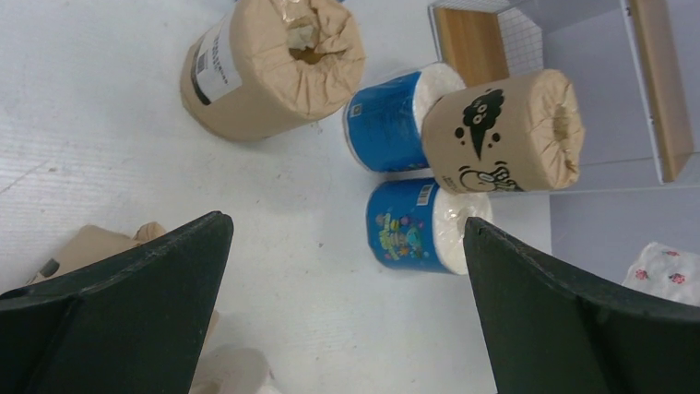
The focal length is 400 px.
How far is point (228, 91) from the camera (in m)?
0.296
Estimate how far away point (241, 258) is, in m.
0.364
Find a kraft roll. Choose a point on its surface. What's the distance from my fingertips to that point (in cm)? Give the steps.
Where the fingertips would meet: pixel (345, 223), depth: about 14.9 cm
Kraft roll: pixel (273, 70), depth: about 27.2 cm
Forward = object depth - fingertip depth = 27.2 - 14.9 = 12.3 cm
Right of the fingertips: about -5.3 cm
Down from the fingertips: about -9.0 cm
Distance = sqrt(forward^2 + right^2 + down^2) = sqrt(12.3^2 + (-5.3)^2 + (-9.0)^2) = 16.1 cm
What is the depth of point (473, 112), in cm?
34.8
